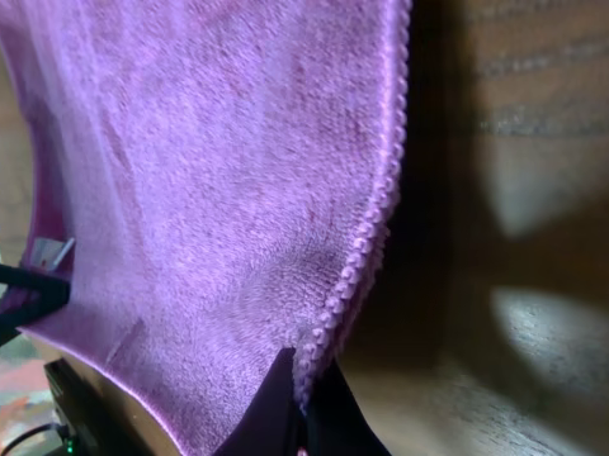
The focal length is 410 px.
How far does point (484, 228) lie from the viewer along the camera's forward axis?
0.253ft

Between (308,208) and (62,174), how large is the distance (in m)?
0.22

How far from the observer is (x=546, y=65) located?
6.3 cm

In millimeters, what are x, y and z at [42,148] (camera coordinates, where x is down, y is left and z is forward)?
(-54, 178, 277)

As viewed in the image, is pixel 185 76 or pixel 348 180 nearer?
pixel 348 180

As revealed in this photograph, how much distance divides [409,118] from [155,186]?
11.8 centimetres

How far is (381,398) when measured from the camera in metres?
0.11

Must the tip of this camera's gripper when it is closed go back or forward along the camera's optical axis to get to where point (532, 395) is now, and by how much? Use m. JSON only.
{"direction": "back", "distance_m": 0.017}

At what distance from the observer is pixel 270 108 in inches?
4.25

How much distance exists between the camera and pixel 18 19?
0.25 m

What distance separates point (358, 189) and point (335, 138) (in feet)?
0.04

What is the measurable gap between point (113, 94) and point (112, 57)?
0.050ft

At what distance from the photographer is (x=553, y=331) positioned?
0.07 m

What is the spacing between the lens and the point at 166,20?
136mm

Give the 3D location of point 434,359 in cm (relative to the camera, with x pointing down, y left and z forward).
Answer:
(3.0, -2.9, 9.3)

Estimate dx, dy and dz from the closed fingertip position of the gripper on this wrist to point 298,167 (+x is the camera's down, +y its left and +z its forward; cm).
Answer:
(-5.0, 0.1, 0.9)

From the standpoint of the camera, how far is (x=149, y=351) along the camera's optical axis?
0.19 metres

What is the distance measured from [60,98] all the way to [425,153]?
23.2 centimetres

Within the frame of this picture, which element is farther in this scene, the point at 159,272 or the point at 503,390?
the point at 159,272

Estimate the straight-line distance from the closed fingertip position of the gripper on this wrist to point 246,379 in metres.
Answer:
0.05

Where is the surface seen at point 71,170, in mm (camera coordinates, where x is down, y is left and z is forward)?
(-35, 142, 248)

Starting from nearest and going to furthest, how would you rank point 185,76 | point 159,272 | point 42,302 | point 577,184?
point 577,184 → point 185,76 → point 159,272 → point 42,302

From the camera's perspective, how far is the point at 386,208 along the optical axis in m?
0.09

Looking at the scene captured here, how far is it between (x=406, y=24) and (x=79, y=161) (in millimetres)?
217

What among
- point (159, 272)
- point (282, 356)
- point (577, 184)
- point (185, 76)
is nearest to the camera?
point (577, 184)

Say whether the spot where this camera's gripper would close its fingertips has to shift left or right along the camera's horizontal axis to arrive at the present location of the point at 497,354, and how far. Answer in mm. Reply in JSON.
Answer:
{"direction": "right", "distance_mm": 39}
